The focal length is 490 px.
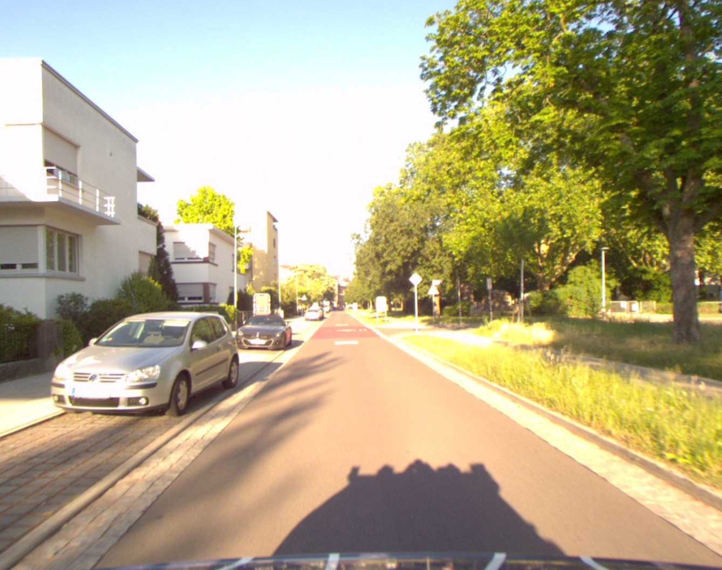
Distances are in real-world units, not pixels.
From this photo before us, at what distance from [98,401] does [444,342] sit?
16658 mm

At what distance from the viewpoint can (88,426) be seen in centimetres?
675

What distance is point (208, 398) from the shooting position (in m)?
9.02

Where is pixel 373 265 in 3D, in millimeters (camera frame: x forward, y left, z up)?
(45396, -901, 1729)

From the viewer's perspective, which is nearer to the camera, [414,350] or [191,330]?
[191,330]

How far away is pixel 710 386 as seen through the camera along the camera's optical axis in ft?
29.3

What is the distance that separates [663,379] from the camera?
393 inches

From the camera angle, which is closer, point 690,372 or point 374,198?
point 690,372

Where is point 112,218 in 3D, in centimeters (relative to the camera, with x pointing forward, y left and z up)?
(1855, 967, 255)

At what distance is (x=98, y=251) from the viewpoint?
1903 cm

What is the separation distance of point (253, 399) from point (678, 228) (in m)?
11.3

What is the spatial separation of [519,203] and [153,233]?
2374 centimetres

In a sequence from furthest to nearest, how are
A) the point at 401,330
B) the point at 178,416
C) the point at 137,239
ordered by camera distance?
the point at 401,330 → the point at 137,239 → the point at 178,416

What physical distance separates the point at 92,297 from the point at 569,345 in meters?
17.3

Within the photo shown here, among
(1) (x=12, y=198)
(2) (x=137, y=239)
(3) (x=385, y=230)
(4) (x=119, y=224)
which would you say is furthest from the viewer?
(3) (x=385, y=230)

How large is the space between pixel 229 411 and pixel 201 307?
2288 centimetres

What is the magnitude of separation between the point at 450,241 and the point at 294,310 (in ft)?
139

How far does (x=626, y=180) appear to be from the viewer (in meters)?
13.5

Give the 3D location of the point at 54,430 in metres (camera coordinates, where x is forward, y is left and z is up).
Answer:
(6.52, 4.31, -2.03)

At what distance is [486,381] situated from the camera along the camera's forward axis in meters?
9.97

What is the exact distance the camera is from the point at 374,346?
2117cm

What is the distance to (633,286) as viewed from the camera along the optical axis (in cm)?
4904

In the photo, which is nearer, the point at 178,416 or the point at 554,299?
the point at 178,416
